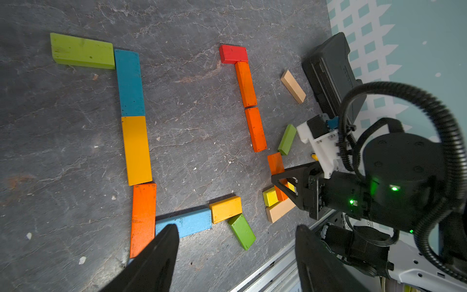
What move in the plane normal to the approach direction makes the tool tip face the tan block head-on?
right: 6.1 inches, up: 0.5 inches
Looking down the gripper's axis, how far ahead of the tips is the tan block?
15.2 inches
